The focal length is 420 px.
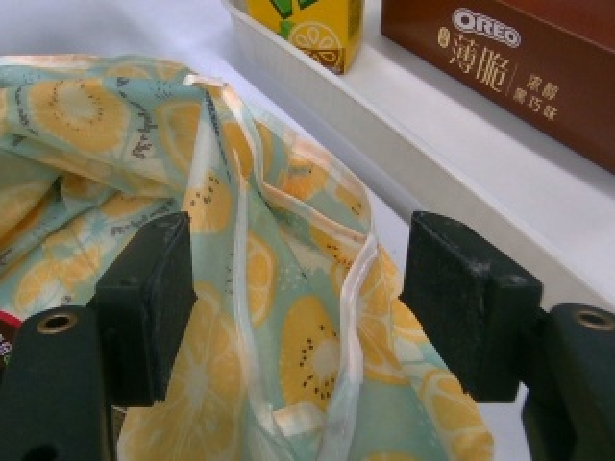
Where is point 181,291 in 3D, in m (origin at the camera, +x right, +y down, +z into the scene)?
(-0.026, 0.013, 0.085)

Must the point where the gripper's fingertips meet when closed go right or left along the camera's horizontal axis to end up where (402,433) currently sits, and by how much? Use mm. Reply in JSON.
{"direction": "right", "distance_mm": 22}

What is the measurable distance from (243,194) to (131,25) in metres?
0.27

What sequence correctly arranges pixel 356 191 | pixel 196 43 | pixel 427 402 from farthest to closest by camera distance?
1. pixel 196 43
2. pixel 356 191
3. pixel 427 402

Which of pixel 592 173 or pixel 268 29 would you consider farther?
pixel 268 29

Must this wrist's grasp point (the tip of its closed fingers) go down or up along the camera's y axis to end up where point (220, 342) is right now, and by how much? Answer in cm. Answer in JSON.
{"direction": "down", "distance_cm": 2.6}

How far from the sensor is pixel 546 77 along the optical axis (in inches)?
8.25

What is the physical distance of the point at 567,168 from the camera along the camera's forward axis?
8.53 inches

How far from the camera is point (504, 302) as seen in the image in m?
0.07

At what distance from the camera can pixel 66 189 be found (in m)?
0.22

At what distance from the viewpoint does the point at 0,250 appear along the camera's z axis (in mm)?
212

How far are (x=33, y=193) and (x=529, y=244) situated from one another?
0.24 meters

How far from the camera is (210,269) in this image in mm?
108

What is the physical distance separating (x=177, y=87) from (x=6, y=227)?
0.466 feet

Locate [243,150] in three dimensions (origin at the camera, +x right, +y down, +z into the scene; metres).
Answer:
(-0.032, -0.040, 0.205)

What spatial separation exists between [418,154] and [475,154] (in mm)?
55

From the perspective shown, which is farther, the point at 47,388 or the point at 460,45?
the point at 460,45

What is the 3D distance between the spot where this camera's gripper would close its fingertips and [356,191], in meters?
0.05

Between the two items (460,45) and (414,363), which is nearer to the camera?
(414,363)

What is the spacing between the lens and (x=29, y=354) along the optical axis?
5.7cm

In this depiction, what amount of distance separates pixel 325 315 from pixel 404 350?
0.091ft

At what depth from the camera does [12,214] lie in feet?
0.69

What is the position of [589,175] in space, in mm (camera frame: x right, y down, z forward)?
(136, -27, 213)

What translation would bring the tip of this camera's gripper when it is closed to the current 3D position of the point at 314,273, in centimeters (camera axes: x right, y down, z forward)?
(0.2, 1.0, 4.4)

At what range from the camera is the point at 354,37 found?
0.27 m

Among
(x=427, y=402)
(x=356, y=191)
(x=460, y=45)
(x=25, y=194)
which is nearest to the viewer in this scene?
(x=427, y=402)

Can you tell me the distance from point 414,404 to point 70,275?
179 millimetres
